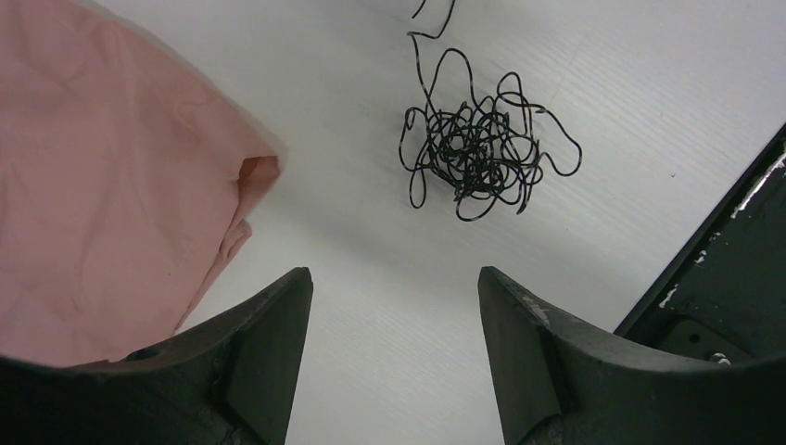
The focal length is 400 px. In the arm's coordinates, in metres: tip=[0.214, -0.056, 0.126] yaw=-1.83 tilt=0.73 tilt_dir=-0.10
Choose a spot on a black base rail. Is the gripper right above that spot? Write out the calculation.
Black base rail: pixel (732, 269)
Where the gripper would land: (421, 222)
Error right in the picture: about 0.195 m
Error up in the picture: about -0.028 m
Picture right, in the arm's axes = (cos(yaw), sin(yaw)) = (cos(-1.83), sin(-1.83)) = (-0.256, -0.967)
Picture up, in the arm's axes = (-sin(yaw), cos(yaw)) = (0.967, -0.256)
Move = error right * picture right + error up * picture up = 0.195 * (-0.256, -0.967) + (-0.028) * (0.967, -0.256) = (-0.077, -0.181) m
Goal = tip + move = (0.214, -0.056) + (-0.077, -0.181) = (0.137, -0.237) m
Distance to move = sqrt((-0.077)^2 + (-0.181)^2) = 0.197 m
Lined up (within 0.02 m)? 0.197 >= 0.02, so no
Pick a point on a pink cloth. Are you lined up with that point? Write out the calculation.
Pink cloth: pixel (102, 176)
Where the gripper would land: (421, 222)
Error right in the picture: about -0.216 m
Error up in the picture: about 0.033 m
Picture right, in the arm's axes = (cos(yaw), sin(yaw)) = (cos(-1.83), sin(-1.83)) = (-0.256, -0.967)
Picture up, in the arm's axes = (-sin(yaw), cos(yaw)) = (0.967, -0.256)
Move = error right * picture right + error up * picture up = -0.216 * (-0.256, -0.967) + 0.033 * (0.967, -0.256) = (0.087, 0.200) m
Goal = tip + move = (0.214, -0.056) + (0.087, 0.200) = (0.301, 0.144) m
Distance to move = sqrt(0.087^2 + 0.200^2) = 0.218 m
Lined up (within 0.02 m)? 0.218 >= 0.02, so no
